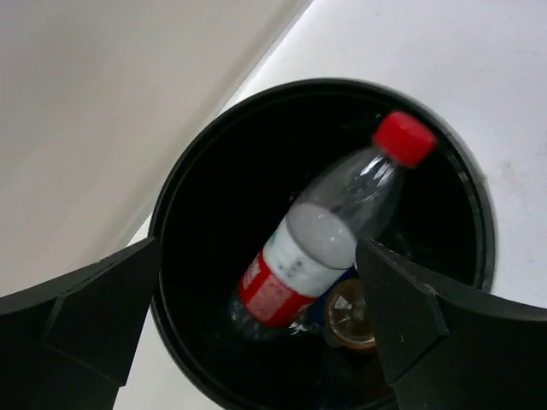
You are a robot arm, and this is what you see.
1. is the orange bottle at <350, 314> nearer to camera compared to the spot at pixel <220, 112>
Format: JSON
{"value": true}
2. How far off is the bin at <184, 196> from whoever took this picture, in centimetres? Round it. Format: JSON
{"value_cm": 29}
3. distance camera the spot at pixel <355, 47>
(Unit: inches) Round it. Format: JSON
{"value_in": 23}
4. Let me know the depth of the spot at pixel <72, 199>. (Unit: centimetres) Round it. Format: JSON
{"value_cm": 52}
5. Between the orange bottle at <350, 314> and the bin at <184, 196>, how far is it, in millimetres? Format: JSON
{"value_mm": 182}
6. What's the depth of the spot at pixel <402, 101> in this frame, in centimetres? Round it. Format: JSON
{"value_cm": 22}
